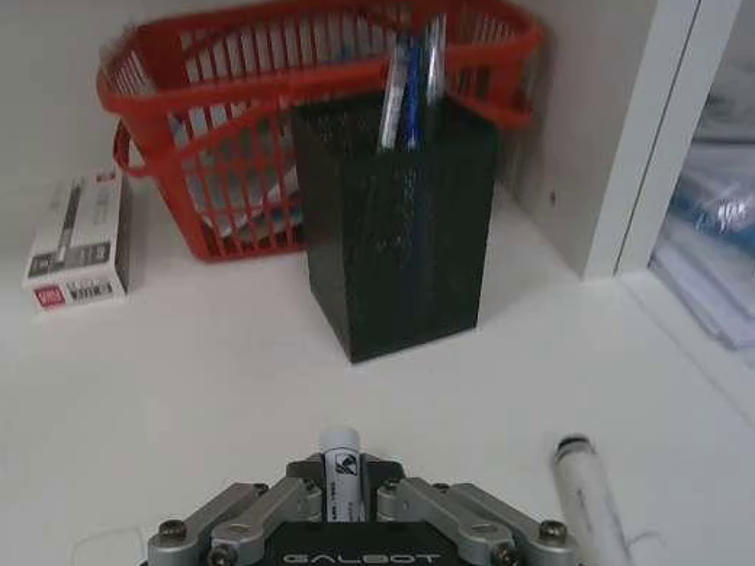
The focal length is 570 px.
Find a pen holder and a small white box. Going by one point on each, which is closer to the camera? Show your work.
Pen holder: pixel (401, 237), depth ≈ 24.9 cm
Small white box: pixel (82, 241), depth ≈ 36.7 cm
Comparison: 24.9 < 36.7
Answer: pen holder
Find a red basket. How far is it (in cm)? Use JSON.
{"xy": [237, 135], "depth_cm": 29.7}
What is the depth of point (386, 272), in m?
0.259
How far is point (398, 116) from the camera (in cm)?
26.4
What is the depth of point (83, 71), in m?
0.431
